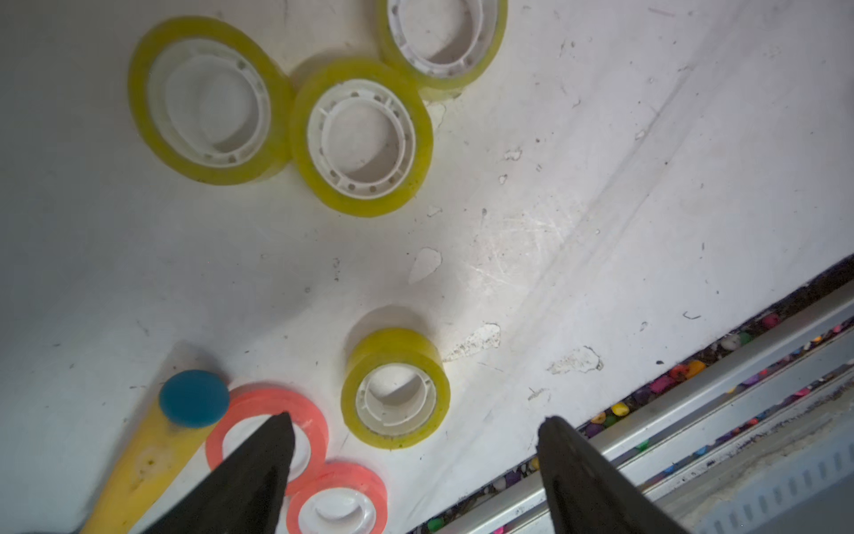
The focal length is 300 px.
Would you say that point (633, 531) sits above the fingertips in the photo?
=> No.
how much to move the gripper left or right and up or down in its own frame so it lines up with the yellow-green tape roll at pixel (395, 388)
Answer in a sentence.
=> To line the gripper up with the yellow-green tape roll at pixel (395, 388) in its own frame, it should move 1.3cm to the left and 3.2cm down.
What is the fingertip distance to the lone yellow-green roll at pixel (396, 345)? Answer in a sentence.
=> The straight-line distance between the gripper tips and the lone yellow-green roll at pixel (396, 345) is 3.9cm.
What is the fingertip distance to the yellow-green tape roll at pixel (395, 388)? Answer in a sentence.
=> The straight-line distance between the gripper tips and the yellow-green tape roll at pixel (395, 388) is 5.7cm.
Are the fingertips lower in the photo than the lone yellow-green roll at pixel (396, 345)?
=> Yes.
